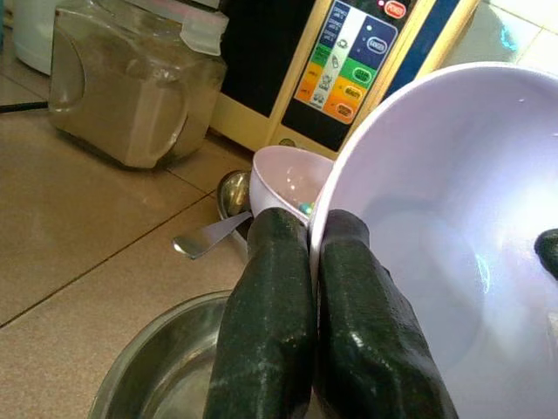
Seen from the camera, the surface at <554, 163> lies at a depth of 136 mm.
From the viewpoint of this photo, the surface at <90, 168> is 297 mm away.
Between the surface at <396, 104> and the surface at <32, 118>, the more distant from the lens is the surface at <32, 118>.
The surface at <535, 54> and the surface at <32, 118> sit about 575 mm from each other.
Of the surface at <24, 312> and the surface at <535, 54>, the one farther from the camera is the surface at <535, 54>.
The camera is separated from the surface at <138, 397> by 152 mm.
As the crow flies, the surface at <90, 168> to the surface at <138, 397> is 211 mm.
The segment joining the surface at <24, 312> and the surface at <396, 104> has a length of 200 mm.
